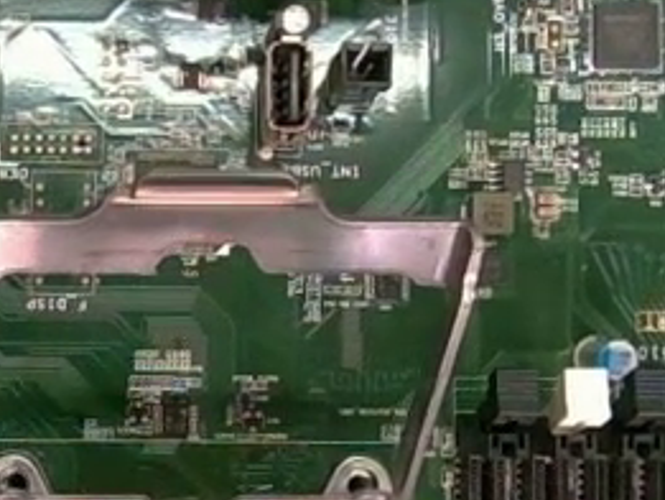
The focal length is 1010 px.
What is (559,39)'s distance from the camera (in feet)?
0.59

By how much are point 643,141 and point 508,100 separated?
0.92 inches

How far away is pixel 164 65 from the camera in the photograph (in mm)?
168

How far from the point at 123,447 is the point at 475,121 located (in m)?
0.08

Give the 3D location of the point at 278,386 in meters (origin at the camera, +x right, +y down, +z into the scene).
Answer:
(-0.009, 0.022, 0.163)

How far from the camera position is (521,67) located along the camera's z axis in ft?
0.59

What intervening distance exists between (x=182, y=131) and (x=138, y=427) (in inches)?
1.92

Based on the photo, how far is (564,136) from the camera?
179 millimetres

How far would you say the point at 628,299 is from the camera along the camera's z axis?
17.7cm

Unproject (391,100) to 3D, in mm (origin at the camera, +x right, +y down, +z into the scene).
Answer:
(9, -24, 175)

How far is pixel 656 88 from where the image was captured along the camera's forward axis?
0.18 metres

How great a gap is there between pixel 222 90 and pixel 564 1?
0.192 ft

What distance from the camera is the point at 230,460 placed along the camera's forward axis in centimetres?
16.0

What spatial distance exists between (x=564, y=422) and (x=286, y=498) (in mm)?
42

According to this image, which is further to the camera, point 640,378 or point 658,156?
point 658,156

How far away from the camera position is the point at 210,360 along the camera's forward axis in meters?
0.16

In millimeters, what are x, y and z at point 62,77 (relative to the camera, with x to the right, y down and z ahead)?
(-44, -28, 165)

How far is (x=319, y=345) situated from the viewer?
0.17 meters
